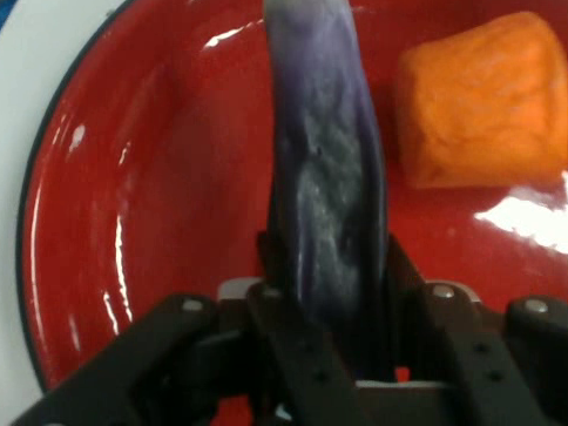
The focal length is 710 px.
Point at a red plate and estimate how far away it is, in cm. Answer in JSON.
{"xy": [141, 193], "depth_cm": 28.0}
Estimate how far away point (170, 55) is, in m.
0.284
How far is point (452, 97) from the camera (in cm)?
23.2
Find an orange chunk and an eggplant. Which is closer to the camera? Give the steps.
Orange chunk: pixel (486, 103), depth ≈ 23.0 cm
Eggplant: pixel (322, 157), depth ≈ 15.2 cm
Compare the depths: 15.2 < 23.0
Answer: eggplant
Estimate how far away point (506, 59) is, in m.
0.232
